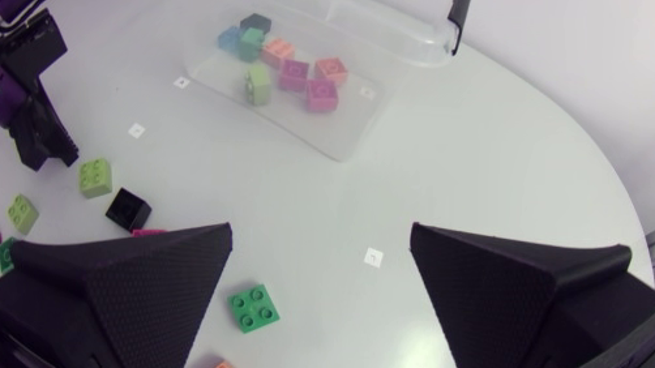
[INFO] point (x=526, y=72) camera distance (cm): 48.0
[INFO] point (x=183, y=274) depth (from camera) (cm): 7.0
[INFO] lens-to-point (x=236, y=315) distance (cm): 20.6
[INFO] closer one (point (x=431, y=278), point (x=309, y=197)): point (x=431, y=278)
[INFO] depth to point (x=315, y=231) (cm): 26.9
